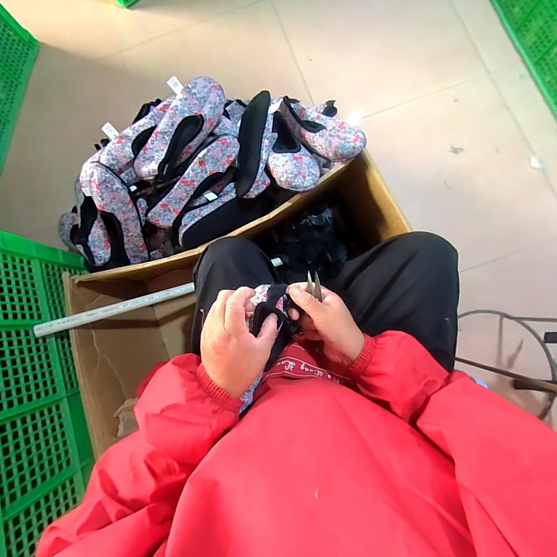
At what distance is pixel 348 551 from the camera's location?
171 millimetres

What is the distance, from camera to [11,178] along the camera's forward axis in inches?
41.80

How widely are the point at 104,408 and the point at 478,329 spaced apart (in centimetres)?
102.4

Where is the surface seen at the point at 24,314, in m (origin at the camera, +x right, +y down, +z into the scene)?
(-0.507, 0.072, 0.531)

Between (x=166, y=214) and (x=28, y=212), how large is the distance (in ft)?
3.261

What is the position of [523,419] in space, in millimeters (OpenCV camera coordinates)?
(252, 145, 274)

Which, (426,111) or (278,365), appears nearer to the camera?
(278,365)

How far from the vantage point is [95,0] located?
3.508 ft

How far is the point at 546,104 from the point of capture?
36.73 inches

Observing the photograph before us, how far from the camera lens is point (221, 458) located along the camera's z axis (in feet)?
0.849

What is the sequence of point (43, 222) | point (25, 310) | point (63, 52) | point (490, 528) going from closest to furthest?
point (490, 528), point (25, 310), point (63, 52), point (43, 222)

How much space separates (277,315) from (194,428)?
0.161 m

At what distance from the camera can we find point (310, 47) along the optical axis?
3.157 ft

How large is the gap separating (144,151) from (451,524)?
0.714m

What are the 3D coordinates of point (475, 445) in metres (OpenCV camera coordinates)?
(0.167, 0.142, 0.226)

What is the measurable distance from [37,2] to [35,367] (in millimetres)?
1417

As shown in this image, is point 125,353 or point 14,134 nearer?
point 125,353

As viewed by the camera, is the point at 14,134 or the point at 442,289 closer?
the point at 442,289

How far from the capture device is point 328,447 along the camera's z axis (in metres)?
0.238

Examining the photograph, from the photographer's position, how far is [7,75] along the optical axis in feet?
3.116

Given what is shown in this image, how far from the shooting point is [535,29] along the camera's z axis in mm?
902

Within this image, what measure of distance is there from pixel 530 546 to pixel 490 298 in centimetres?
103.5

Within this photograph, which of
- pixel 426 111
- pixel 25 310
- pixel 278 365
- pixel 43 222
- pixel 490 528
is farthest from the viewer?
pixel 43 222
